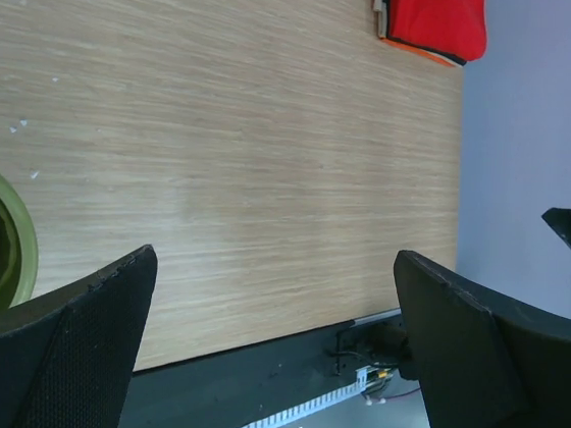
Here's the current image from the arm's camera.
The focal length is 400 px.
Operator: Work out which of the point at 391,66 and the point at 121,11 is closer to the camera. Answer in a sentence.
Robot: Of the point at 121,11 and the point at 391,66, the one nearer the lens is the point at 121,11.
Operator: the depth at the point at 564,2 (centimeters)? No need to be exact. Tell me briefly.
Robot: The camera depth at the point at 564,2 is 72 centimeters.
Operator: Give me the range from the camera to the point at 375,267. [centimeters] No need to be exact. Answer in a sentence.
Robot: The distance from the camera to the point at 375,267 comes out to 69 centimeters.
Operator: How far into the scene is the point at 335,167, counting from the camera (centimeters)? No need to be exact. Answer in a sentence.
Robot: Relative to the camera, the point at 335,167 sits at a depth of 62 centimeters.
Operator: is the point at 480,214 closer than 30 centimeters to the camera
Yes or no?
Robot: no
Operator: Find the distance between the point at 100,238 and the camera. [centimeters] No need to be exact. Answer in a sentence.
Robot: The estimated depth of the point at 100,238 from the camera is 42 centimeters.
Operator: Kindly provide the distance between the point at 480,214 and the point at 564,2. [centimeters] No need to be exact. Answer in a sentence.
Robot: From the point at 480,214 to the point at 564,2 it is 42 centimeters.
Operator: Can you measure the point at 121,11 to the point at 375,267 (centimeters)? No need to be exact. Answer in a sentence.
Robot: As the crow flies, the point at 121,11 to the point at 375,267 is 52 centimeters.
